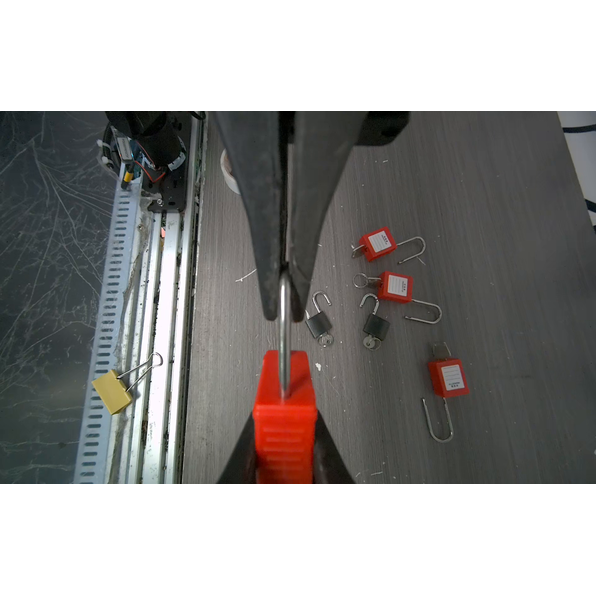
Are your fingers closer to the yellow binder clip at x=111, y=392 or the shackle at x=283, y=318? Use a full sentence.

Of the shackle at x=283, y=318 and the yellow binder clip at x=111, y=392, the fingertips are closer to the shackle.

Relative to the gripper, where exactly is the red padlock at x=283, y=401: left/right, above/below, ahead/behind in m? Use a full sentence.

Measured from the fingertips in the gripper frame, the red padlock at x=283, y=401 lies 0.001 m to the right, 0.029 m up and 0.015 m back.

